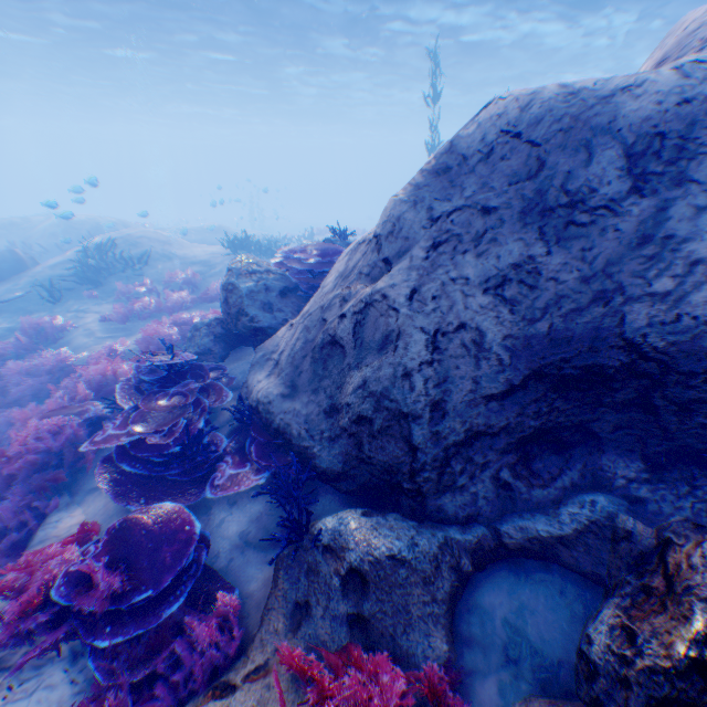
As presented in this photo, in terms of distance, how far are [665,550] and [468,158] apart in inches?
160

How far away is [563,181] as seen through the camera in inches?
138

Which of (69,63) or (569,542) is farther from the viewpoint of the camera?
(69,63)

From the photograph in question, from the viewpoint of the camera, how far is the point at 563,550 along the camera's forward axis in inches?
131

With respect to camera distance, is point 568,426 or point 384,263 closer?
point 568,426

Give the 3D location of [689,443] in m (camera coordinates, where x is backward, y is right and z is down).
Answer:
(-3.19, 3.04, 0.81)

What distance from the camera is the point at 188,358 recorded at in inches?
217

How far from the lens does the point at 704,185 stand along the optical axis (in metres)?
3.10

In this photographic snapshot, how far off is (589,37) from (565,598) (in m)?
28.2

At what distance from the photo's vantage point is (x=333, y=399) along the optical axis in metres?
4.25

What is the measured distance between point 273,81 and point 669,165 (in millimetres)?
35073

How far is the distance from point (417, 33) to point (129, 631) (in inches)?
1049

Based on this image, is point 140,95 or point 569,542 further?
point 140,95

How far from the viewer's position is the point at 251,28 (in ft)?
63.2

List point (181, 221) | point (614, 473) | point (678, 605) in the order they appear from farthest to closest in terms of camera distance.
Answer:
point (181, 221)
point (614, 473)
point (678, 605)

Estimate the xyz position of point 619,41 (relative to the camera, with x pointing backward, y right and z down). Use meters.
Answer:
(-20.23, 15.21, -17.86)

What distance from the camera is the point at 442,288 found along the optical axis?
372 cm

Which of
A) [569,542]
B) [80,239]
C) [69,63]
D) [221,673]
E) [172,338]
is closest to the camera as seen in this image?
[221,673]

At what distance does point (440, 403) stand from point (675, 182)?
2929 millimetres

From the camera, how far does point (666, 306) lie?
9.38ft

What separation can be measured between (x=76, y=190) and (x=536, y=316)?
2081 cm

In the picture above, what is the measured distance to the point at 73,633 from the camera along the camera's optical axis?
3.08 metres

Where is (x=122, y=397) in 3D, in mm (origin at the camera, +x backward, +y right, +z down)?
(-5746, -3762, 709)
